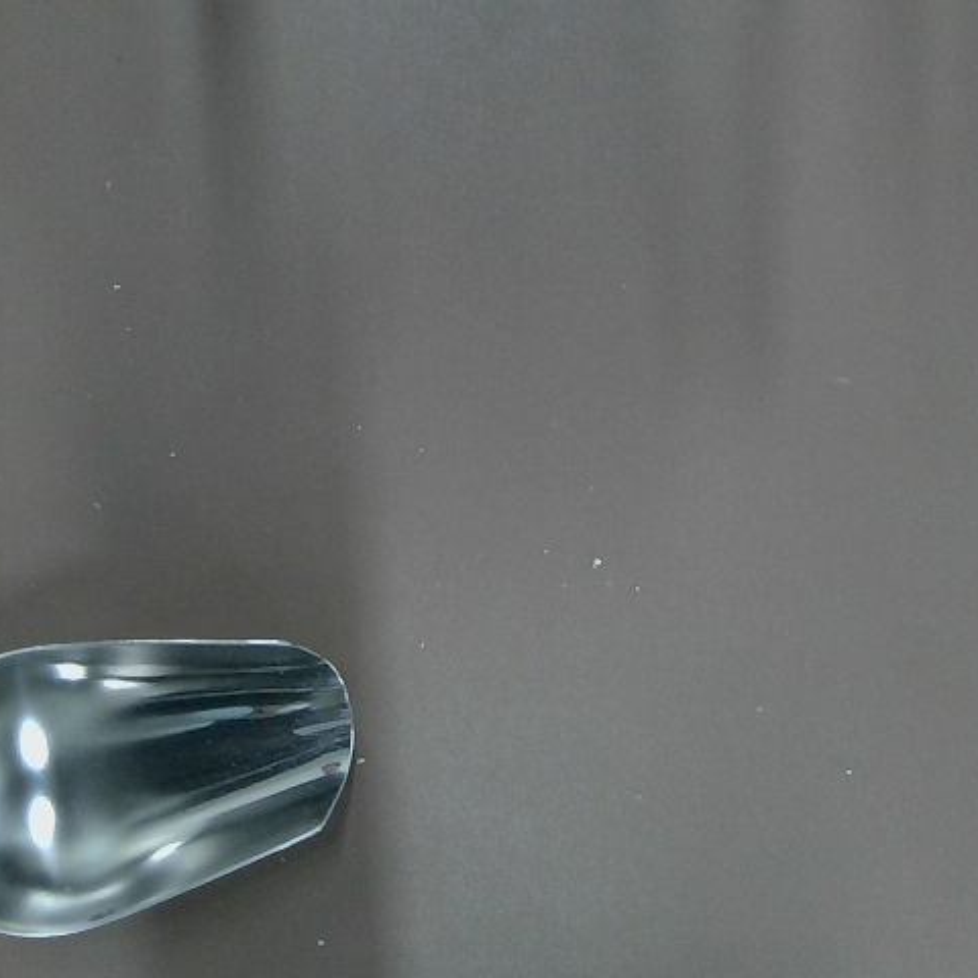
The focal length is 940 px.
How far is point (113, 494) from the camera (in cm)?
34.8
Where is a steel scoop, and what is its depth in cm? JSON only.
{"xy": [133, 785], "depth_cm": 33.7}
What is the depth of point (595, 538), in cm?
34.5
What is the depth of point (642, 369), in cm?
34.1
